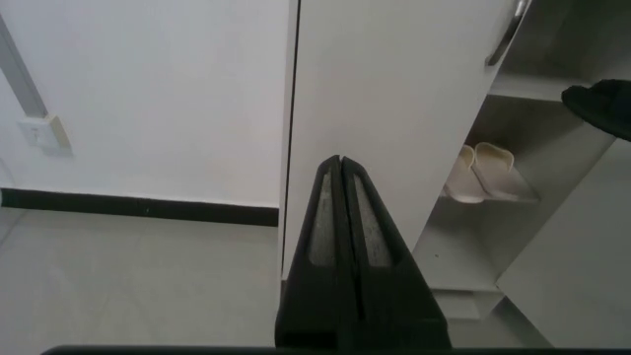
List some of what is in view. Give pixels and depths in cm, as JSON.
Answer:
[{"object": "beige slippers", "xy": [487, 173], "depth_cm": 52.5}]

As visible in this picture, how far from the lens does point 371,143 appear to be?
14.27 inches

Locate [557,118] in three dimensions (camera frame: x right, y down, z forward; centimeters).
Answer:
(36.8, -9.3, 48.4)

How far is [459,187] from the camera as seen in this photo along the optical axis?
490 millimetres

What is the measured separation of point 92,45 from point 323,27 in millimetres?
440

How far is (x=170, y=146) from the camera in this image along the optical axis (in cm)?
63.5

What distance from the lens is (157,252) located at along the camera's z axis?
27.02 inches

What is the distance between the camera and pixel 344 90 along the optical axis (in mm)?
320

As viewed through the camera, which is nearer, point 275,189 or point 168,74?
point 168,74

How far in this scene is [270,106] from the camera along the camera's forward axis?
22.79 inches

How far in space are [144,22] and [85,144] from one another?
290mm

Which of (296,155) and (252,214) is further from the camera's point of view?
(252,214)

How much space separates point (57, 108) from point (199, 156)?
0.258m

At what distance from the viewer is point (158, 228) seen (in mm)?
729

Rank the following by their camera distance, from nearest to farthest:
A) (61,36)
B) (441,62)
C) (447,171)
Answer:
(441,62) → (447,171) → (61,36)

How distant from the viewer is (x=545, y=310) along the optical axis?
500mm

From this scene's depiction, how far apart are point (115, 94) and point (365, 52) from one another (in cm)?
47.9

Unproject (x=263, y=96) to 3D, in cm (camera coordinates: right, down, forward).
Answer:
(-8.7, -14.8, 56.7)
